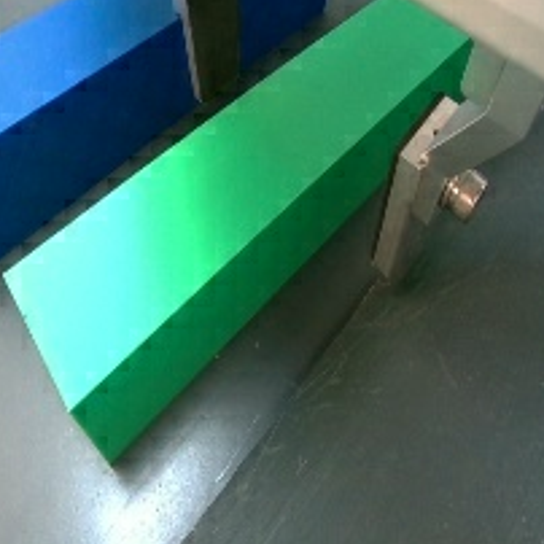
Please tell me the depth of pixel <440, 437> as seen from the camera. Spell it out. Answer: Nine centimetres
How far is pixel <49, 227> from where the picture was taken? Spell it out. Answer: Sixteen centimetres
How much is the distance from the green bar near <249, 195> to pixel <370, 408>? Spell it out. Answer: Six centimetres
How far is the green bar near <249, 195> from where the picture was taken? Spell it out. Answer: Thirteen centimetres
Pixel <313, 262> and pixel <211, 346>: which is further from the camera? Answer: Pixel <313, 262>
